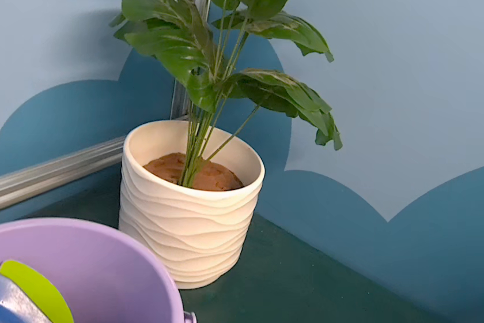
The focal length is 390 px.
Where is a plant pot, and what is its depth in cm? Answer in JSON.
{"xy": [189, 225], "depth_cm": 48.2}
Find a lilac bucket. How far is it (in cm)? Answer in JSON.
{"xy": [128, 307], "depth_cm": 36.7}
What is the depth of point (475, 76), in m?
0.54
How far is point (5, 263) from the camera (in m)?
0.33
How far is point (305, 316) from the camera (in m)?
0.55
